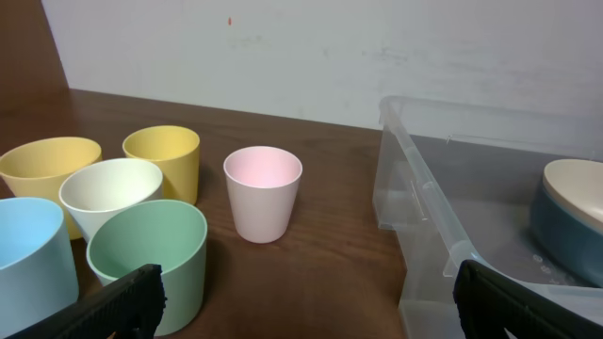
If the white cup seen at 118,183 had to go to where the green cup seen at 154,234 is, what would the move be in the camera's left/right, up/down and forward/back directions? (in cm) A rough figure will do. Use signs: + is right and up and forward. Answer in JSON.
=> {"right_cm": 5, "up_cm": -4, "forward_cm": -4}
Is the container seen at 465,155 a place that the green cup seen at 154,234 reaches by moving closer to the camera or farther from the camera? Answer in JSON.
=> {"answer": "farther"}
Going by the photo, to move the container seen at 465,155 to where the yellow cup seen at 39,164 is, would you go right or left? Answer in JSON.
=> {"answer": "left"}
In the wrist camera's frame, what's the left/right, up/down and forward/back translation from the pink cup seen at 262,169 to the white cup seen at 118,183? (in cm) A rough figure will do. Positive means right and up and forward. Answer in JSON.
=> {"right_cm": -13, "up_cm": -1, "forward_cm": -5}
